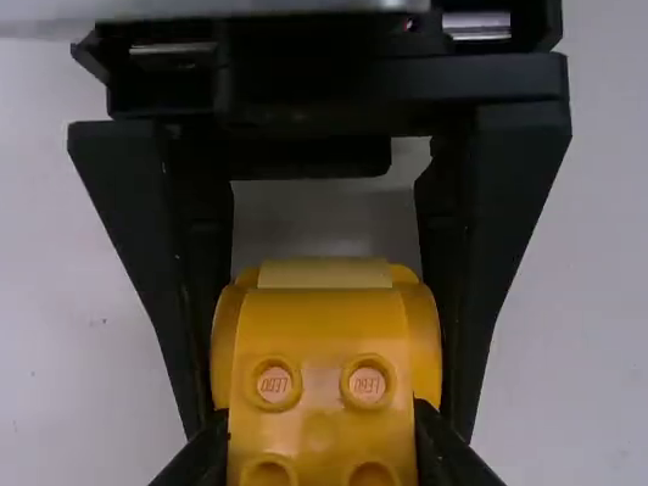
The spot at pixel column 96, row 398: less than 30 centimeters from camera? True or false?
true
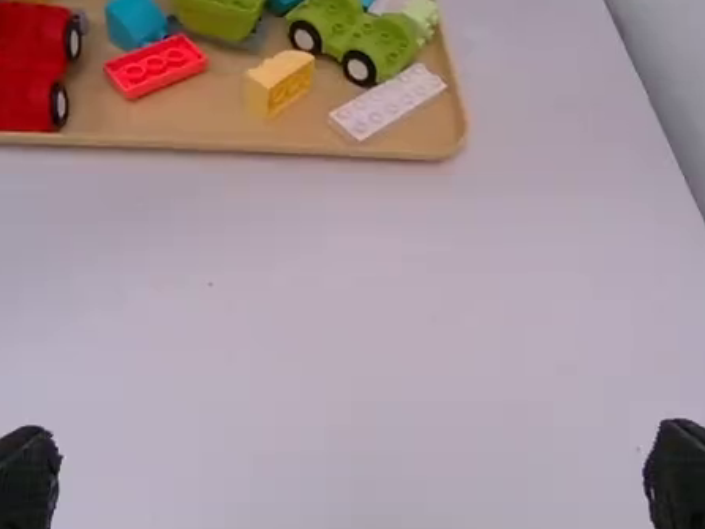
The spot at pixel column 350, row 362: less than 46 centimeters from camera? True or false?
true
